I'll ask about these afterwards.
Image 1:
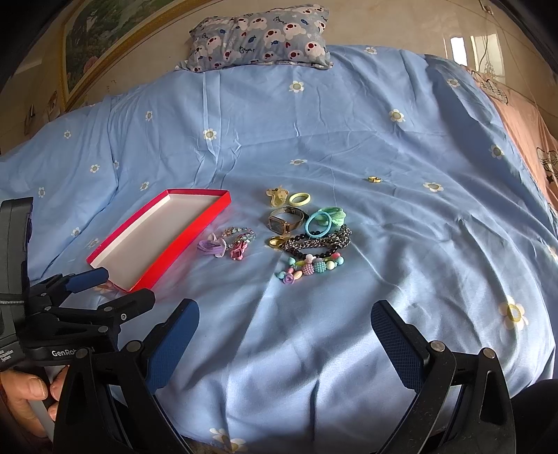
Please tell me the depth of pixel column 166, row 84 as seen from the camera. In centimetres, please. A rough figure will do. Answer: 58 cm.
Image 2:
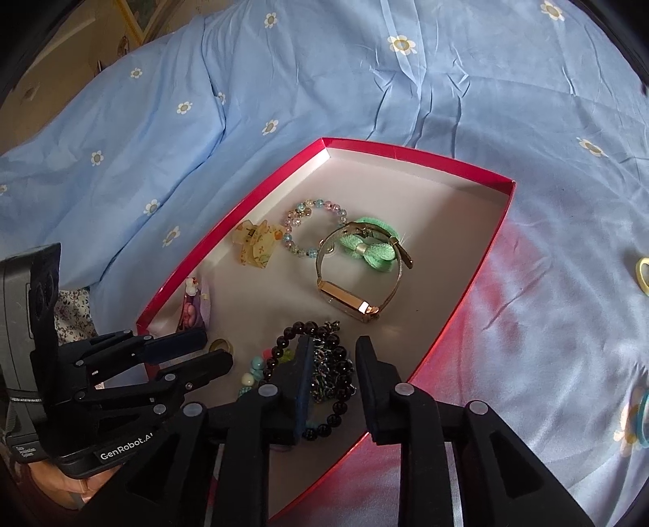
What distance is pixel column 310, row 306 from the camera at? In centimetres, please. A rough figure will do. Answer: 17 cm.
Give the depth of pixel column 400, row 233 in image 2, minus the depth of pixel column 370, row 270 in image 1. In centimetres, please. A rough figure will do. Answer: -4 cm.
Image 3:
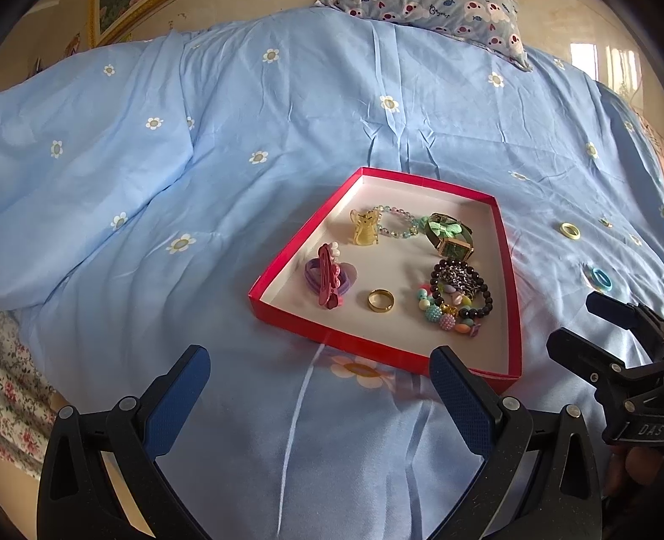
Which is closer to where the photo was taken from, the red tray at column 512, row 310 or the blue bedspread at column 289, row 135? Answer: The red tray.
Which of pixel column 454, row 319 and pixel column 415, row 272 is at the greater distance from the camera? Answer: Pixel column 415, row 272.
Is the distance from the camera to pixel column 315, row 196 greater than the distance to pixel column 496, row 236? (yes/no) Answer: Yes.
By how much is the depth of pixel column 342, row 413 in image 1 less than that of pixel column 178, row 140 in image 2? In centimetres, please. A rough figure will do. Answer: 40 cm.
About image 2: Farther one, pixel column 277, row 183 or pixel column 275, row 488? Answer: Pixel column 277, row 183.
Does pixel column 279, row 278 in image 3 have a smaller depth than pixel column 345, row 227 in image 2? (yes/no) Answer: No.
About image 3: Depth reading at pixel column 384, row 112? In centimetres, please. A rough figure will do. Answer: 49 cm.
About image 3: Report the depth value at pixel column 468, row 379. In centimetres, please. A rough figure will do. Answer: 8 cm.
